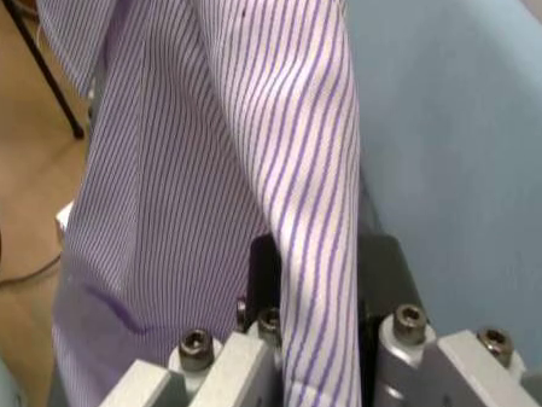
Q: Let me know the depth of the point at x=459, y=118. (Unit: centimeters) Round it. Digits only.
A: 71
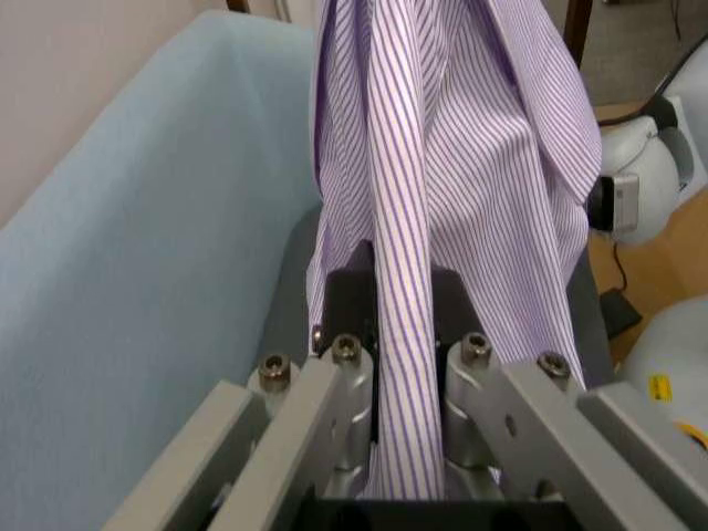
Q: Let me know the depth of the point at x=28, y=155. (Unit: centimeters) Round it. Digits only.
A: 44
